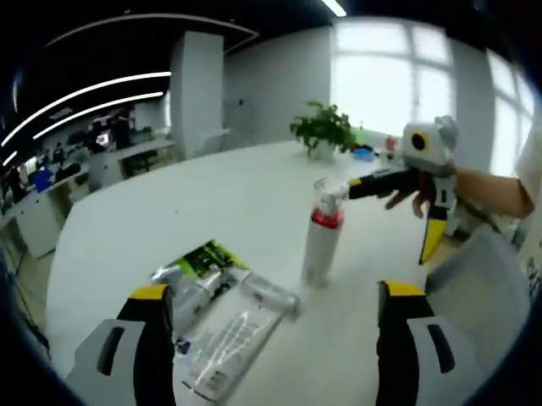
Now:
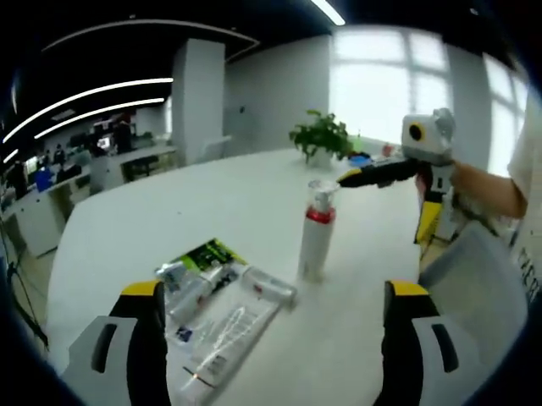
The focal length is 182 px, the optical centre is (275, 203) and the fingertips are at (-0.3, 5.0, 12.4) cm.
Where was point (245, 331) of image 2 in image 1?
[244, 343]
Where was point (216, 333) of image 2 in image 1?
[214, 346]
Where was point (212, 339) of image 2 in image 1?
[211, 352]
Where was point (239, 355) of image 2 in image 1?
[238, 370]
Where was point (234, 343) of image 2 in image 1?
[232, 357]
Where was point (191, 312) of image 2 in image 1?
[189, 322]
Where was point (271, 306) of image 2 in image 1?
[273, 316]
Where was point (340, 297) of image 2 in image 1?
[345, 303]
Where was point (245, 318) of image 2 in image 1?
[245, 329]
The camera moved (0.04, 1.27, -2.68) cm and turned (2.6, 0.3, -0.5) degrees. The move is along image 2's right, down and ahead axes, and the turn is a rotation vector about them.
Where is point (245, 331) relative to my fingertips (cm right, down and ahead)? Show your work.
Same point in image 1: (244, 343)
Lens distortion: too large to triangulate
Estimated depth ≈ 18.2 cm
Right of the camera ≈ -3.7 cm
Down from the camera ≈ 15.9 cm
Offset = (right, down, depth) - fingertips = (-3.7, 15.9, 18.2) - (-0.3, 5.0, 12.4) = (-3.4, 10.9, 5.8) cm
Would closing now pinch that exact spot? no
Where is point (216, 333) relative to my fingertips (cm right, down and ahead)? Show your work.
Same point in image 1: (214, 346)
Lens distortion: too large to triangulate
Estimated depth ≈ 17.0 cm
Right of the camera ≈ -7.2 cm
Down from the camera ≈ 15.9 cm
Offset = (right, down, depth) - fingertips = (-7.2, 15.9, 17.0) - (-0.3, 5.0, 12.4) = (-6.9, 10.9, 4.6) cm
Would closing now pinch that exact spot? no
